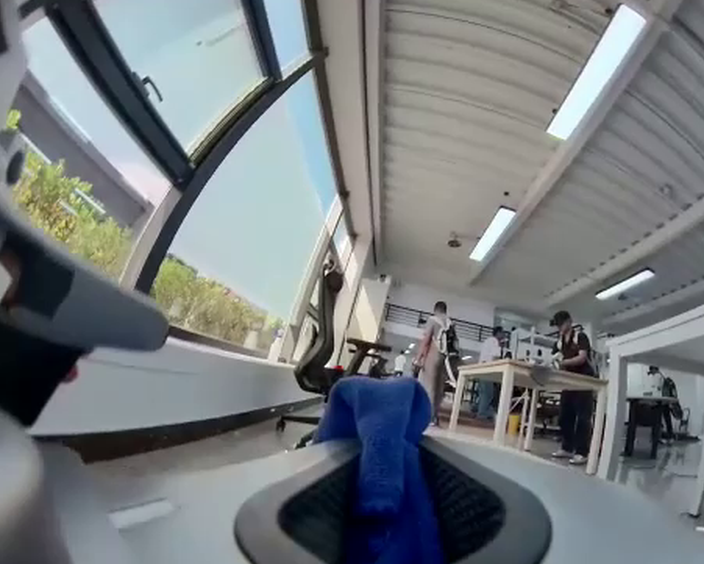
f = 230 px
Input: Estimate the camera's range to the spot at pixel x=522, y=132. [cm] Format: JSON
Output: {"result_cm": 171.5}
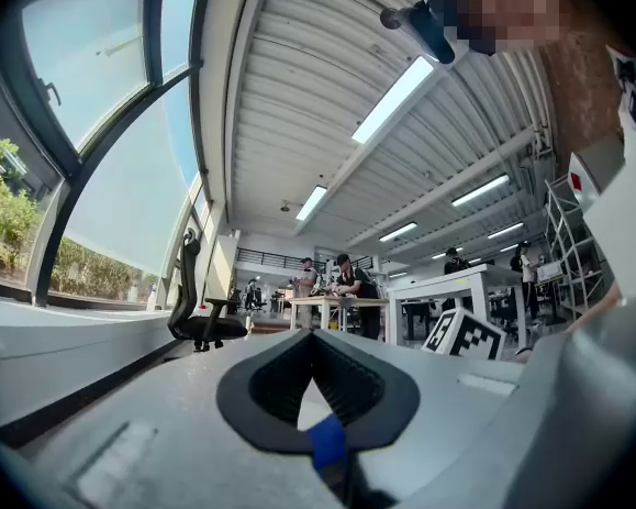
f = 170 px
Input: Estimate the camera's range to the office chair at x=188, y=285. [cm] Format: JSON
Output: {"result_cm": 93.6}
